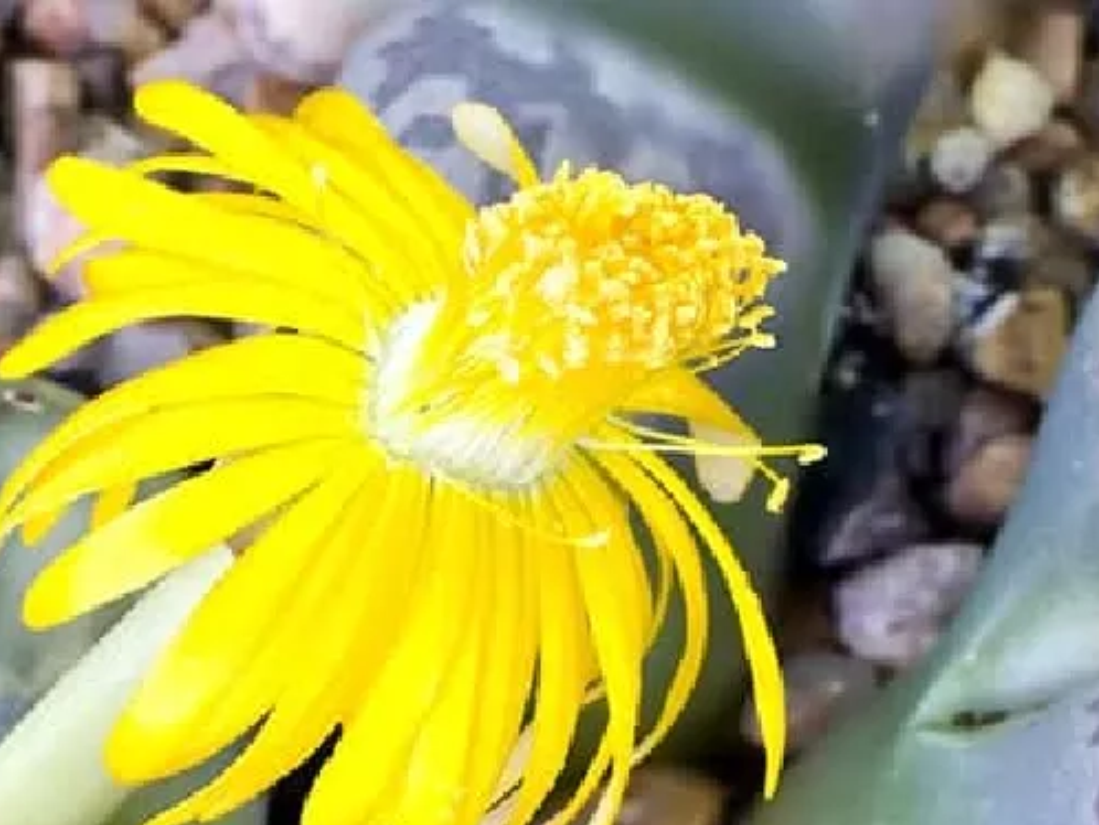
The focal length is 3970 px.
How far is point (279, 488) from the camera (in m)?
0.102
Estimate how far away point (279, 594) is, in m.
0.101
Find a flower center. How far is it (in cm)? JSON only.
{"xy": [563, 325], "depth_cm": 10.2}
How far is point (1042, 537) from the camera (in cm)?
12.6
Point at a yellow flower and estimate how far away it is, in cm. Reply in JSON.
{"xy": [398, 475], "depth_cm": 10.4}
